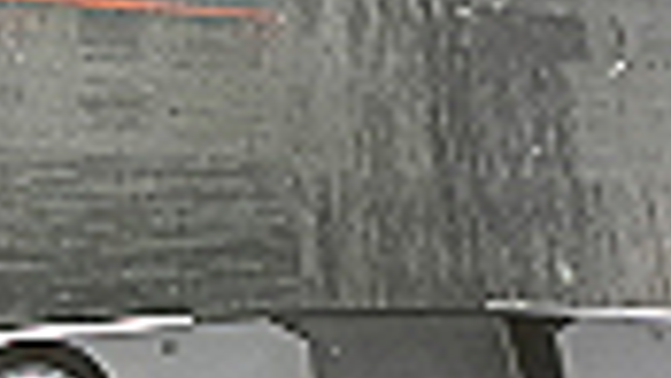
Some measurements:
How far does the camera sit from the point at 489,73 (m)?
0.927 metres
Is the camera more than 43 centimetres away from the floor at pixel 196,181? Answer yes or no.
yes
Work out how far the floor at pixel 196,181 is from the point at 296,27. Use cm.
23.2 centimetres
